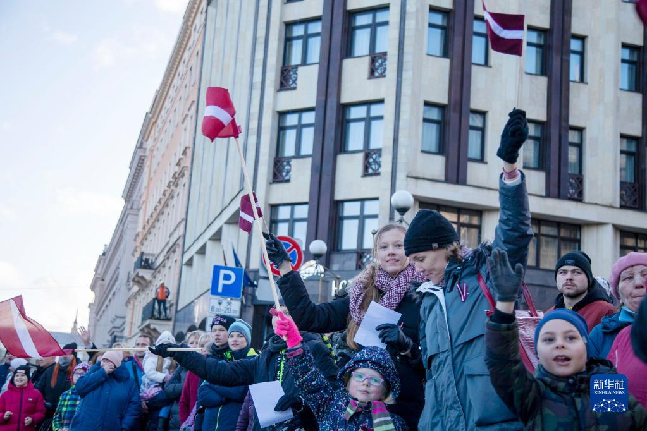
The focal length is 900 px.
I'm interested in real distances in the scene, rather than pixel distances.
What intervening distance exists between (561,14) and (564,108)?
3246mm

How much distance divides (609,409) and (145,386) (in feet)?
30.6

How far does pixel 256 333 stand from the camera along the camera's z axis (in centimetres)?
3012

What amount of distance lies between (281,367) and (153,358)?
18.9 feet

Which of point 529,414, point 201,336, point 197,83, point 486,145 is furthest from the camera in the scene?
point 197,83

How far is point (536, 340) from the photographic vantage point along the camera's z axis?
4359 millimetres

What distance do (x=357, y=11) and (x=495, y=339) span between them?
27098 millimetres

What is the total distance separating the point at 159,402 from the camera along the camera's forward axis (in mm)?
11797

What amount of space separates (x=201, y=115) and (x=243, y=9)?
8.50 meters

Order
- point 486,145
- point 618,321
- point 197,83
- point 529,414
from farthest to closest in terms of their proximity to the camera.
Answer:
point 197,83 > point 486,145 > point 618,321 > point 529,414

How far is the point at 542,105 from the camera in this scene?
95.5ft

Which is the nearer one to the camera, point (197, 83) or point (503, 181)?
point (503, 181)

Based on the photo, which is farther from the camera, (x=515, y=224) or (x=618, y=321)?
(x=618, y=321)

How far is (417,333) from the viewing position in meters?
5.70

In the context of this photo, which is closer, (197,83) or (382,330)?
(382,330)

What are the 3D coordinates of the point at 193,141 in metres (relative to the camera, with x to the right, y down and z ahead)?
(-6.38, -3.66, 44.41)

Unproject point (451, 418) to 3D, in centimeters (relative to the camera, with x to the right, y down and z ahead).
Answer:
(64, 102, 452)

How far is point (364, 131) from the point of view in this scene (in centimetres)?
2872

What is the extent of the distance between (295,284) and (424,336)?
1140 millimetres

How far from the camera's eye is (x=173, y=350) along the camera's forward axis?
693cm

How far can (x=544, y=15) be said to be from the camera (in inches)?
1168

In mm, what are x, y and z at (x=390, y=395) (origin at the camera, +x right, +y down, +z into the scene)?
(410, 1100, 5512)

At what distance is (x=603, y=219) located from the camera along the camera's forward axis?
2870cm
